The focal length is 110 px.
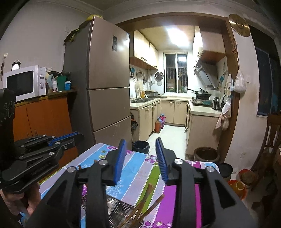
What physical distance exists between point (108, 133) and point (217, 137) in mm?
1459

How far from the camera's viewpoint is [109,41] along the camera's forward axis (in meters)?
0.79

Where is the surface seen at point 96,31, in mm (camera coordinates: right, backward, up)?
(-374, -636, 707)

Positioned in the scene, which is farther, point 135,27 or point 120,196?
point 135,27

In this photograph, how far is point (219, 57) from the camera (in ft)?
3.77

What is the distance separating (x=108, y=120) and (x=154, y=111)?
158.8cm

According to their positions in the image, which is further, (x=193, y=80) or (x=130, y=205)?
(x=193, y=80)

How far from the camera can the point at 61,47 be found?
0.83 metres

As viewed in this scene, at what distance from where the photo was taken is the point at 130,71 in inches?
93.19

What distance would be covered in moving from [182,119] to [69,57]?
9.404 feet

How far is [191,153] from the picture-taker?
1.51m

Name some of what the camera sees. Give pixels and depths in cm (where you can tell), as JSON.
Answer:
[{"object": "black bin", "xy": [141, 147]}, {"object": "white microwave", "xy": [23, 82]}, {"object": "dark clay pot", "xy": [206, 154], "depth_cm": 126.7}, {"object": "shiny metal holder", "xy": [119, 210]}, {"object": "tall brown fridge", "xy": [105, 79], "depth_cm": 86.0}]

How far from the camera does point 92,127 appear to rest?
0.82m

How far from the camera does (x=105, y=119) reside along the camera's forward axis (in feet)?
3.03

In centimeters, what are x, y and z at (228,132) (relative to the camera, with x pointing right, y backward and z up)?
(109.0, -99.9, -20.6)

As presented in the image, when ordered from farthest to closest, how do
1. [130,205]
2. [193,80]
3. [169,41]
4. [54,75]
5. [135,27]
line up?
1. [193,80]
2. [169,41]
3. [135,27]
4. [54,75]
5. [130,205]

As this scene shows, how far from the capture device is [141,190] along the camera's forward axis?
0.35m

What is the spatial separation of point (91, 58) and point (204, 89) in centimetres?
289.9
